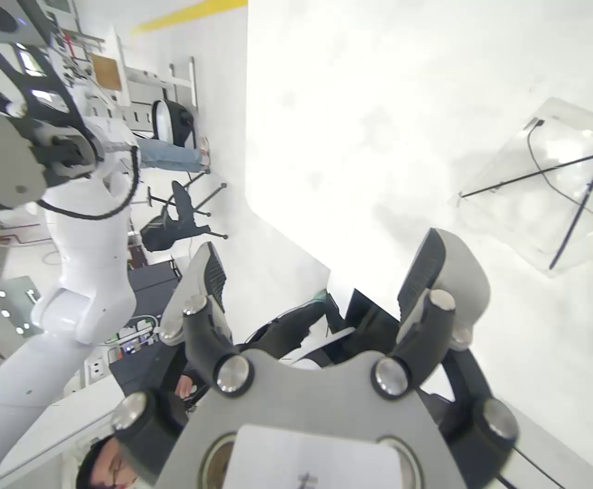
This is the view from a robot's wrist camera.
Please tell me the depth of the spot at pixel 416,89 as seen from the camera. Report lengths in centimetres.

22.1cm

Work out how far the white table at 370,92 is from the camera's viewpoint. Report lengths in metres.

0.256m

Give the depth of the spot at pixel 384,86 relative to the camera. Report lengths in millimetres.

242mm

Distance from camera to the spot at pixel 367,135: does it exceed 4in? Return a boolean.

true

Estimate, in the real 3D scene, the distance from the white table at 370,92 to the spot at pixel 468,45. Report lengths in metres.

0.098m

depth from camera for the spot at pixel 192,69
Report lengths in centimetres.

211.5cm

